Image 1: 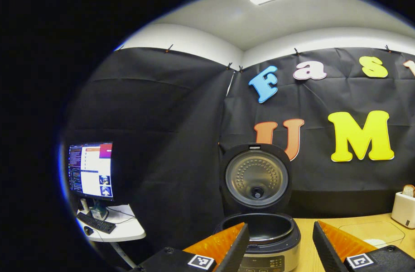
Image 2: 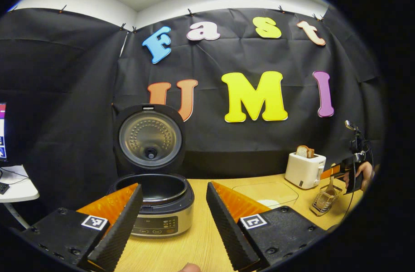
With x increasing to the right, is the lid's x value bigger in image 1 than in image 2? Yes
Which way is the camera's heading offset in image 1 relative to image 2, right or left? Left
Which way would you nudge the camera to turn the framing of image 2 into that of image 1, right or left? Left
